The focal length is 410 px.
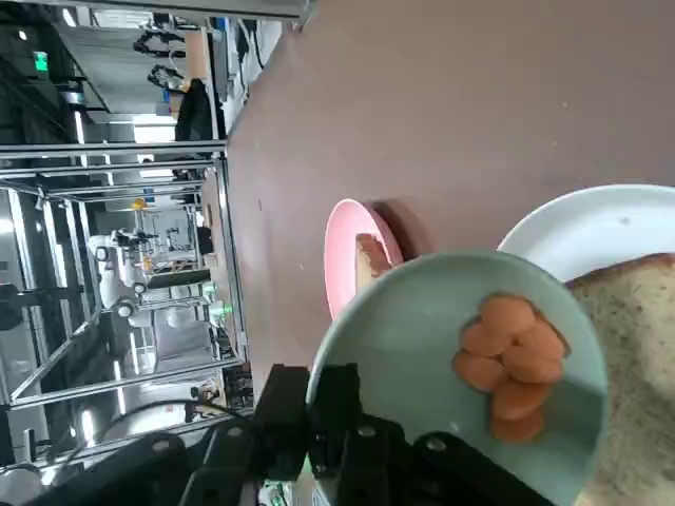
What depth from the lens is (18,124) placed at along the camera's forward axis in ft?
14.418

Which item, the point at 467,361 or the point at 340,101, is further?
the point at 340,101

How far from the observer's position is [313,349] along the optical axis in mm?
760

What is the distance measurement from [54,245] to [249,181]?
356.1 cm

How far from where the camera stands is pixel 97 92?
469.5cm

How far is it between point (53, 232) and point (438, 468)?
4.555 metres

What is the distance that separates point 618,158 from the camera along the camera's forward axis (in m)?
0.188

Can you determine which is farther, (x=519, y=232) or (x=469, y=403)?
(x=519, y=232)

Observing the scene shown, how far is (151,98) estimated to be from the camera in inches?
194.88

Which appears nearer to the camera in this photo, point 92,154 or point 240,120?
point 240,120

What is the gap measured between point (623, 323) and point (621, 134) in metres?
0.086

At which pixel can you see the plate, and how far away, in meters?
(601, 216), 0.192 meters

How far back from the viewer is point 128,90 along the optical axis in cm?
482.2

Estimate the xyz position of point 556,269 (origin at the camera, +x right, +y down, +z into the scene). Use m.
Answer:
(0.118, 0.007, 0.222)

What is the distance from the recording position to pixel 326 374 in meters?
0.134

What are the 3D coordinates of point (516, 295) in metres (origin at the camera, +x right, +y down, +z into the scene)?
(0.069, 0.015, 0.159)

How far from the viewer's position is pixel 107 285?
300.6 centimetres

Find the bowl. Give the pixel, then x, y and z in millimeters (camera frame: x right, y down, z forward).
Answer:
[422,347], at (34, 38, 172)

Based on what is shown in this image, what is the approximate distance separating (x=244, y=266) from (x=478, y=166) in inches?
54.08
